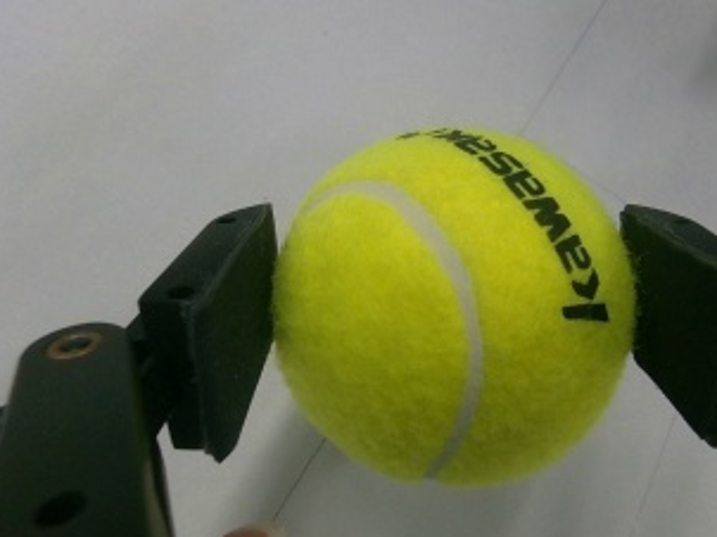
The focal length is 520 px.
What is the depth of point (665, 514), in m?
0.16
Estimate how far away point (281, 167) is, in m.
0.17
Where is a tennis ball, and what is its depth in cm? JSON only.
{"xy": [452, 279], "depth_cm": 6.3}
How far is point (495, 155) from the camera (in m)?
0.07
